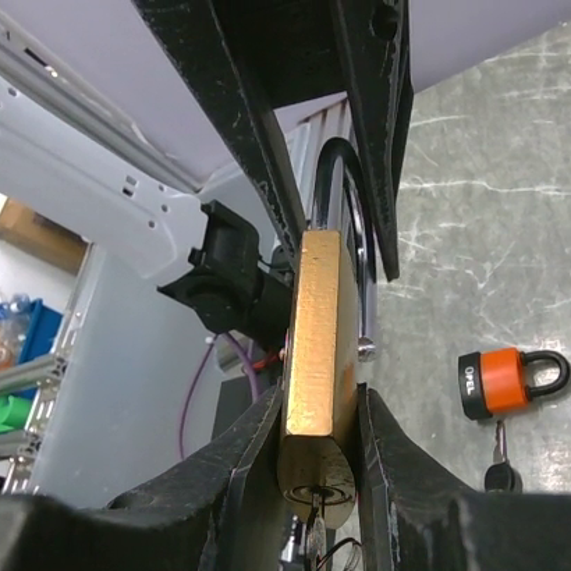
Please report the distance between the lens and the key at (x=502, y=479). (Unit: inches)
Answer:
roughly 14.0in
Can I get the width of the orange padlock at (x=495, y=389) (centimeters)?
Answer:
roughly 4.2cm
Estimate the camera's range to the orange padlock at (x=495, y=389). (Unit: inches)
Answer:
roughly 14.5in
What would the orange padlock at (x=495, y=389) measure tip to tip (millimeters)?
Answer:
roughly 72mm
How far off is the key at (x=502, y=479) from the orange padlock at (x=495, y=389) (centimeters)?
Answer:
roughly 5.9cm
